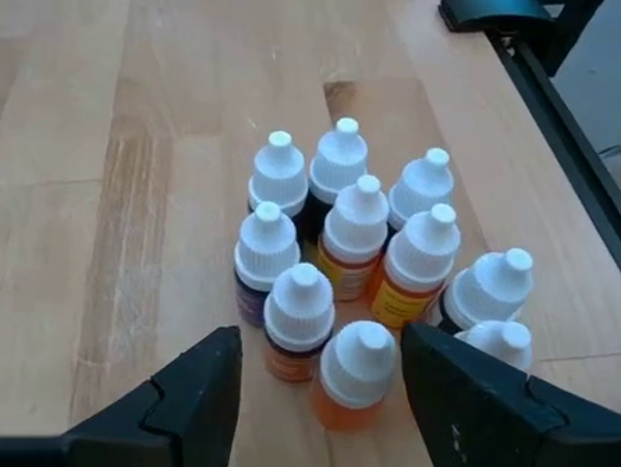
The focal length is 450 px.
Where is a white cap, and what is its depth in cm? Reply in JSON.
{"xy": [358, 363], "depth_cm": 9.5}
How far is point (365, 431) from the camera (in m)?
0.127
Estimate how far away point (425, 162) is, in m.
0.119
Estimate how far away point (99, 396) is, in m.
0.130
